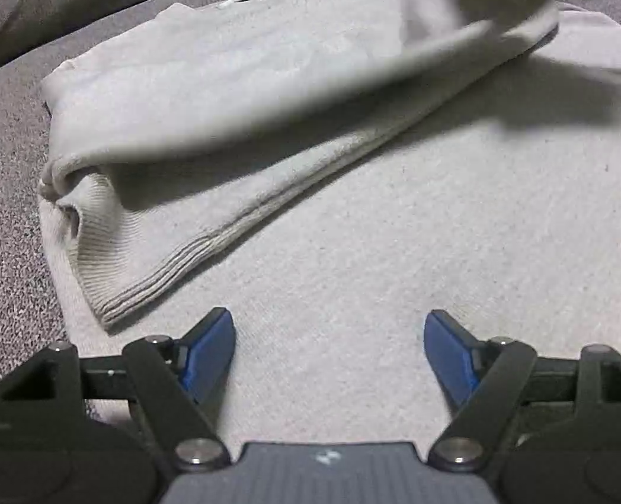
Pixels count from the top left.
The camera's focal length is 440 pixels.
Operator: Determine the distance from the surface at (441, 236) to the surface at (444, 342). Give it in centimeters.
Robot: approximately 5.4 cm
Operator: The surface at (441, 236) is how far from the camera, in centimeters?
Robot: approximately 16.1 cm
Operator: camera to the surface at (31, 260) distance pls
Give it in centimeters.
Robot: approximately 19.5 cm
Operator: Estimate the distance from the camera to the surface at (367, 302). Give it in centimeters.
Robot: approximately 14.6 cm
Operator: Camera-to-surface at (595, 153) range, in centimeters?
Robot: approximately 18.2 cm
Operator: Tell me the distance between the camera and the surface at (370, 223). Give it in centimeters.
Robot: approximately 16.9 cm
